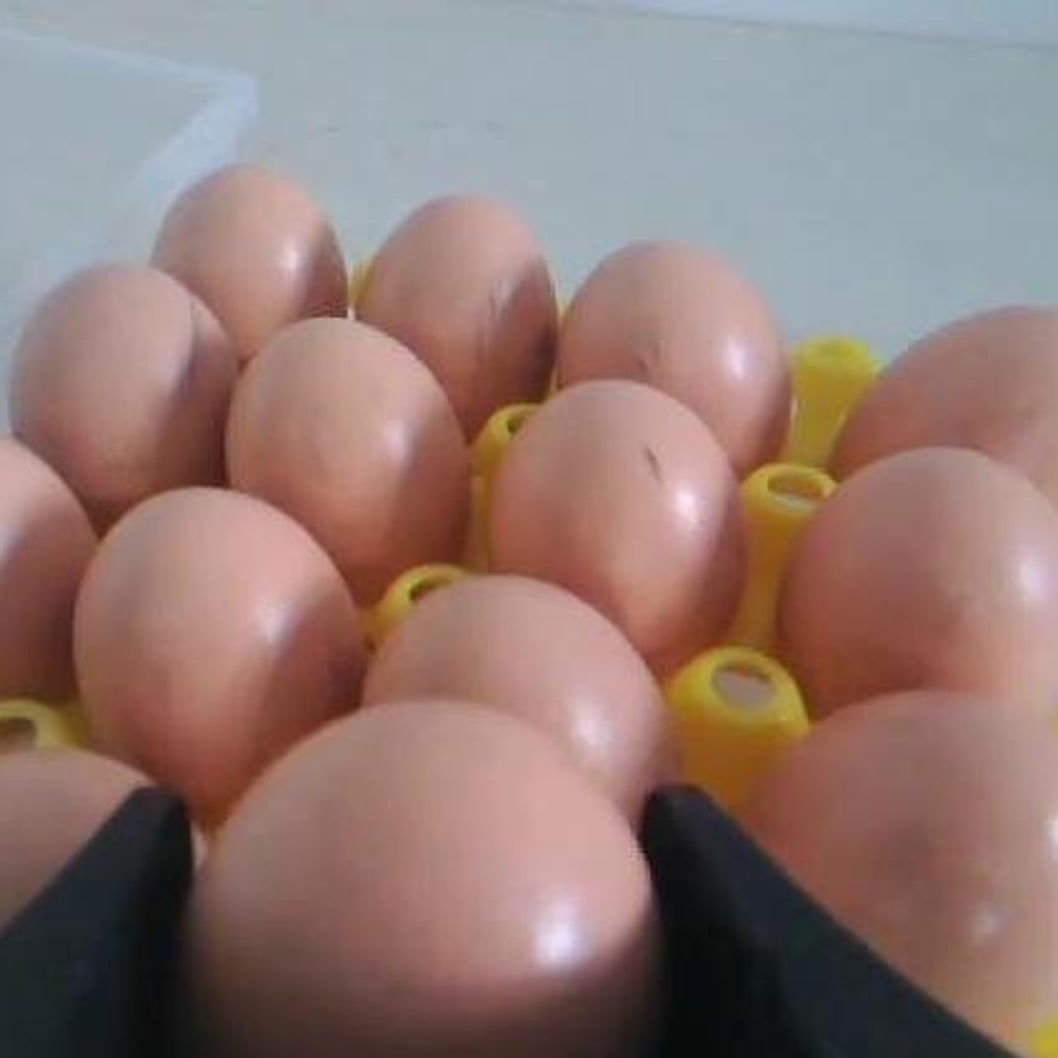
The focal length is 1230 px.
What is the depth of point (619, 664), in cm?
15.1
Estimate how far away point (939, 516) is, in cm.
17.0
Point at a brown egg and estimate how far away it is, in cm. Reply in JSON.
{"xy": [418, 949], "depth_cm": 8.9}
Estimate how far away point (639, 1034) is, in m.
0.095
